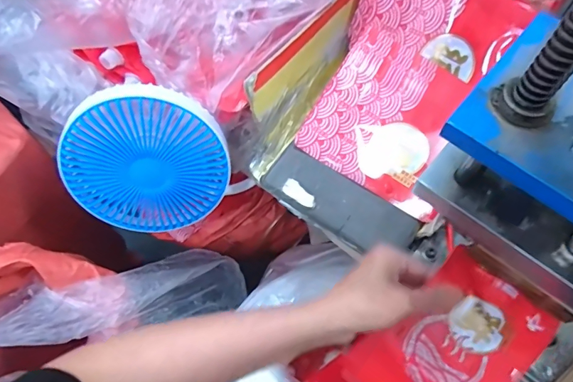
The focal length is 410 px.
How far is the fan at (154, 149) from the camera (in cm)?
45.0
